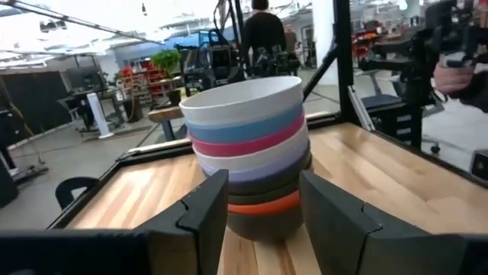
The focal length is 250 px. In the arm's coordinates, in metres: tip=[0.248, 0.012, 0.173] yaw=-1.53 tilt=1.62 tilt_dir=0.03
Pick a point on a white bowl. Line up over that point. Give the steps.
White bowl: pixel (238, 103)
Where the gripper would land: below the image
Offset right in the image ≈ -0.015 m
Offset up in the image ≈ 0.140 m
Image right, in the arm's axes = (cos(yaw), sin(yaw)) = (cos(-1.53), sin(-1.53)) = (0.041, -0.999)
Image up, in the arm's axes = (-sin(yaw), cos(yaw)) = (0.999, 0.041)
Move = offset right × image right + offset up × image up = -0.015 × (0.041, -0.999) + 0.140 × (0.999, 0.041) = (0.139, 0.021) m
Target = tip + move = (0.248, 0.012) + (0.139, 0.021) = (0.387, 0.033) m
Length of the move = √(0.139² + 0.021²) = 0.141 m
Lined up to begin with (within 0.02 m)? 0.141 ≥ 0.02, so no
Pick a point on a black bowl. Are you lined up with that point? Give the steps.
Black bowl: pixel (258, 228)
Where the gripper would land: below the image
Offset right in the image ≈ -0.022 m
Offset up in the image ≈ 0.153 m
Image right, in the arm's axes = (cos(yaw), sin(yaw)) = (cos(-1.53), sin(-1.53)) = (0.041, -0.999)
Image up, in the arm's axes = (-sin(yaw), cos(yaw)) = (0.999, 0.041)
Move = offset right × image right + offset up × image up = -0.022 × (0.041, -0.999) + 0.153 × (0.999, 0.041) = (0.152, 0.028) m
Target = tip + move = (0.248, 0.012) + (0.152, 0.028) = (0.400, 0.040) m
Length of the move = √(0.152² + 0.028²) = 0.155 m
Lined up (within 0.02 m)? 0.155 ≥ 0.02, so no
